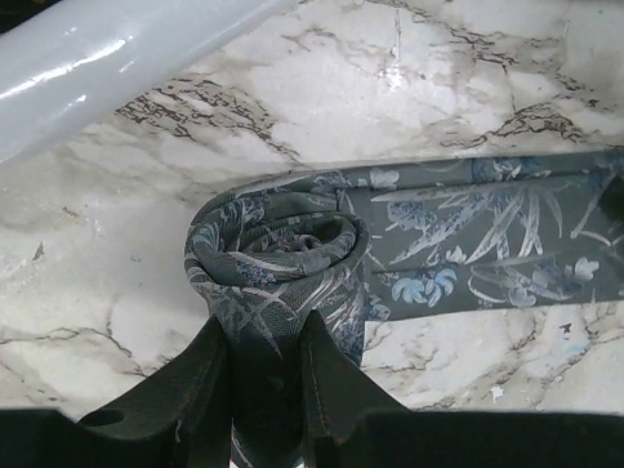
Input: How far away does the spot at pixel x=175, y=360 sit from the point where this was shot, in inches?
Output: 3.9 inches
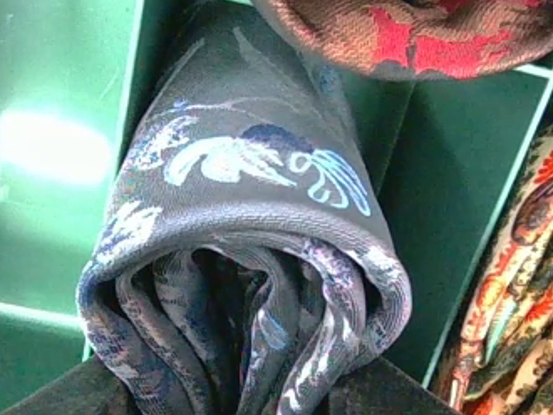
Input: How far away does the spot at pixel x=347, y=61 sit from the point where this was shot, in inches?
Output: 3.2 inches
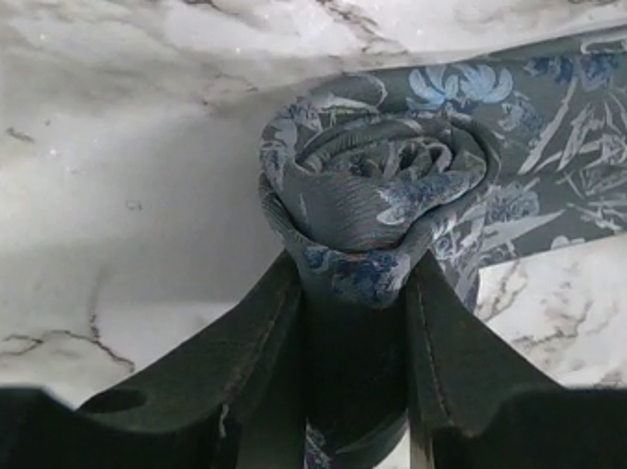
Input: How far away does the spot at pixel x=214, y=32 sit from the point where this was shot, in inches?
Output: 6.8 inches
